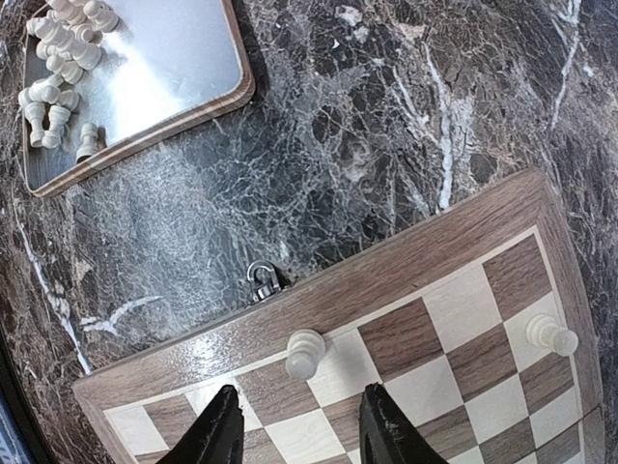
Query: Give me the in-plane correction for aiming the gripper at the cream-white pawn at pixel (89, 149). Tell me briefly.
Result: Move 4.8 inches left and 2.4 inches up to align with the cream-white pawn at pixel (89, 149).
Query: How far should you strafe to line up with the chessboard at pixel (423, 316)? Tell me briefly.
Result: 2.1 inches right to line up with the chessboard at pixel (423, 316).
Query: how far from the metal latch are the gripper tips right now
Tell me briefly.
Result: roughly 3.2 inches
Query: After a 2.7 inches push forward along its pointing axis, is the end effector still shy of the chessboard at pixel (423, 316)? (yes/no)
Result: No
